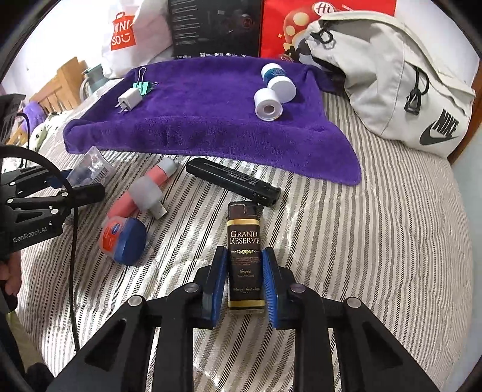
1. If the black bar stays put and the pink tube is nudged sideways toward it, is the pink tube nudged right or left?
right
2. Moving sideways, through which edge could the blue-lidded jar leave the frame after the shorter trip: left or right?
left
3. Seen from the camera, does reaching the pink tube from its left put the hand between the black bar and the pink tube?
no
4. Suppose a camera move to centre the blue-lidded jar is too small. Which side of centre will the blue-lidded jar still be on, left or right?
left
